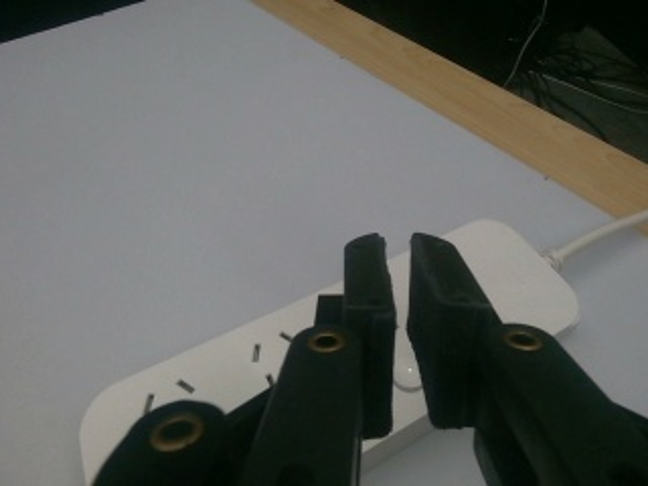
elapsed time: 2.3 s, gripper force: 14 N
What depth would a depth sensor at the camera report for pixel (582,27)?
158.9cm
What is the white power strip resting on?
a pale, flat surface
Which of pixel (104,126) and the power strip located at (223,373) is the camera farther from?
pixel (104,126)
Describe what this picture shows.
A black two-fingered gripper is held over a white object with dark slots and a cord, on a pale surface with a wooden edge.
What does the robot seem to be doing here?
reaching for the power strip's button
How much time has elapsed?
2.3 s
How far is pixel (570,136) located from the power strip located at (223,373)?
31.2cm
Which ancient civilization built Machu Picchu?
the Inca
